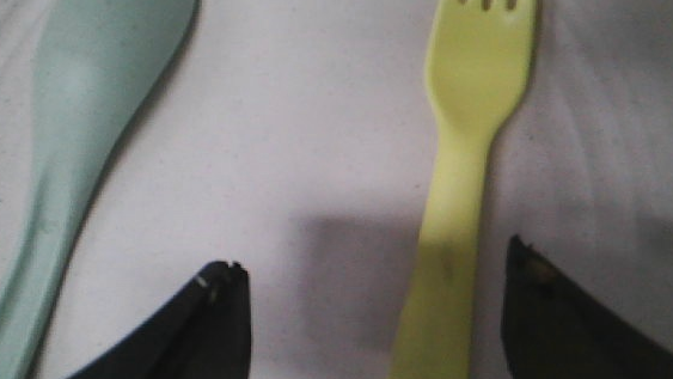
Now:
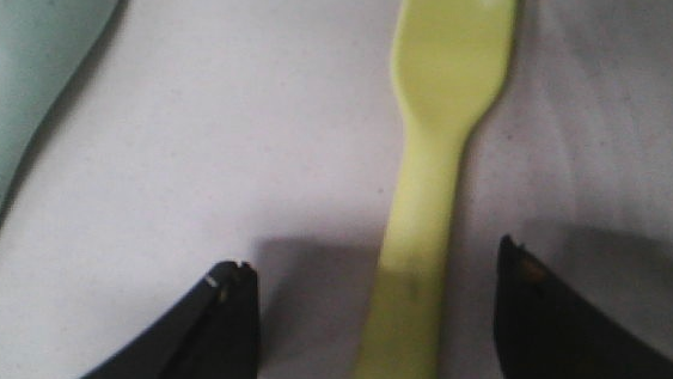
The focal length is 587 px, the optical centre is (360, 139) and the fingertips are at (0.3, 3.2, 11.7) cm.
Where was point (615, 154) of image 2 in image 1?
[626, 151]
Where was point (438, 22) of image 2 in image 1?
[466, 37]
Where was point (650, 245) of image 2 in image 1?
[660, 229]
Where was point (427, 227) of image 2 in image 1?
[459, 219]
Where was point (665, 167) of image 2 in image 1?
[670, 161]
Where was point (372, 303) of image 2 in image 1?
[411, 286]
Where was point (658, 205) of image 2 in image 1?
[665, 193]
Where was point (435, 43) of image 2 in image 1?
[464, 56]
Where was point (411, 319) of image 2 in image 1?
[446, 300]
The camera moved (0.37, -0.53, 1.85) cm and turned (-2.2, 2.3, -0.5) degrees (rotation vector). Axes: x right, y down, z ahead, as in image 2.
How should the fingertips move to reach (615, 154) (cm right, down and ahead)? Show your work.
In image 1: (626, 151)
Lens distortion: small
Corrected for the turn = (626, 151) rotated by (2.2, -2.3, 0.5) degrees = (598, 131)
Disparity in y = 131 - 154 = -23 px
Pixels from centre = 131 - 139 = -8 px
Depth = (focal length · move down - pixels from centre · move ahead) / disparity = (587 · (-0.53) - (-8) · 1.85) / (-23) = (-311.11 - (-14.8)) / (-23) = -296.31 / (-23) = 12.9 cm
Right of the camera = (x - centre x) · depth / focal length = (615 - 360) · 12.9 / 587 = 5.6 cm
Down from the camera = (y - centre y) · depth / focal length = (154 - 139) · 12.9 / 587 = 0.3 cm
From the fingertips = (right, down, depth) - fingertips = (5.6, 0.3, 12.9) - (0.3, 3.2, 11.7) = (5.3, -2.9, 1.2) cm
Between the fingers? no
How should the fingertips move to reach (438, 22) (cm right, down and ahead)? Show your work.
In image 1: (466, 37)
Lens distortion: small
Corrected for the turn = (466, 37) rotated by (2.2, -2.3, 0.5) degrees = (444, 15)
Disparity in y = 15 - 22 = -7 px, too small to triangulate
Depth ≈ 12.8 cm
Right of the camera = (x - centre x) · depth / focal length = (438 - 360) · 12.8 / 587 = 1.7 cm
Down from the camera = (y - centre y) · depth / focal length = (22 - 139) · 12.8 / 587 = -2.6 cm
From the fingertips = (right, down, depth) - fingertips = (1.7, -2.6, 12.8) - (0.3, 3.2, 11.7) = (1.4, -5.8, 1.1) cm
Between the fingers? no
